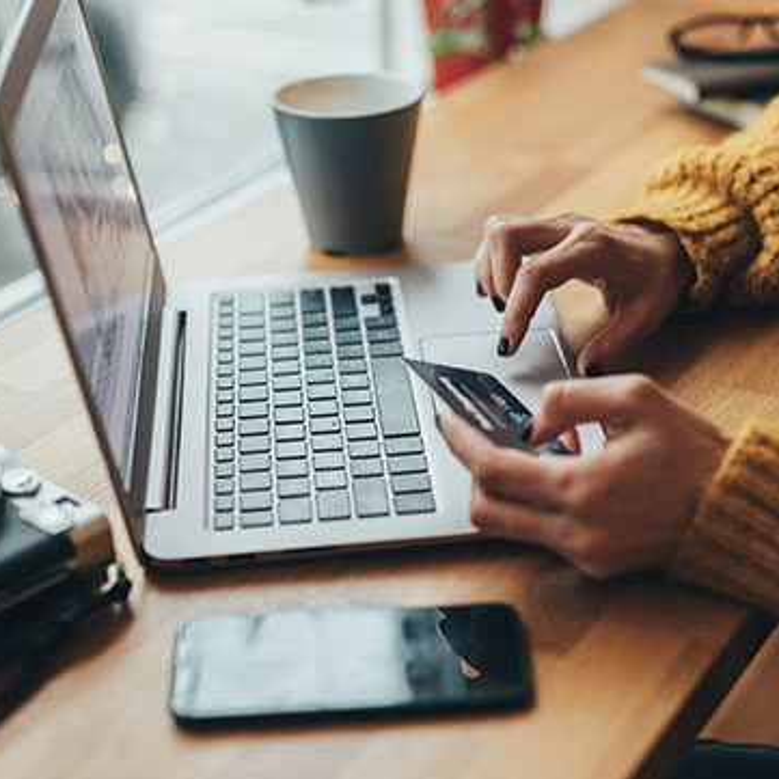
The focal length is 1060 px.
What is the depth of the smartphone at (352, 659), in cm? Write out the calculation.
Opposite edges: (170, 675), (530, 654)
True span across the line of sight ≈ 18.3 cm
Span in the image = √((530 - 170)² + (675 - 654)²) = 361 px
Depth = focal length · true span / span in the image = 1060 · 18.3 / 361 = 53.7 cm
